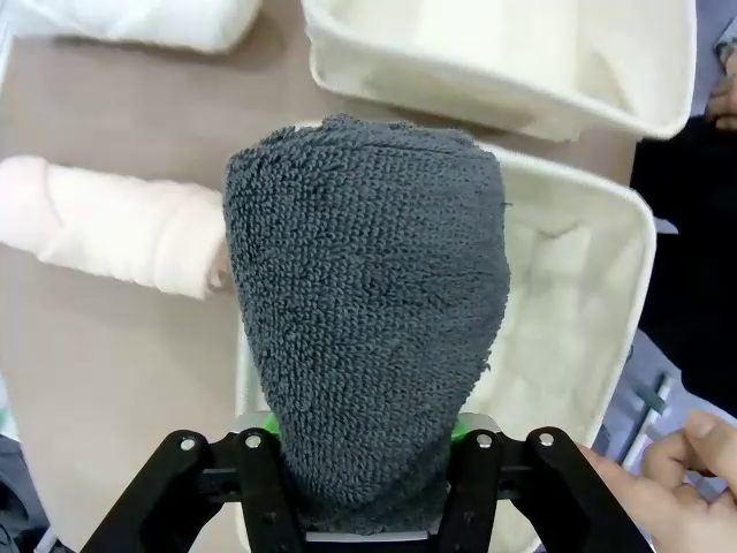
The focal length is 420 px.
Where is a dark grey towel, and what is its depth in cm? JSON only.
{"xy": [366, 225], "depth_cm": 8.2}
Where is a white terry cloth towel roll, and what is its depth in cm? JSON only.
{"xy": [154, 233], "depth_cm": 23.6}
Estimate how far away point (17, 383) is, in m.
0.323
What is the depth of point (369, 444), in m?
0.093
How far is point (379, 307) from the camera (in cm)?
8.7
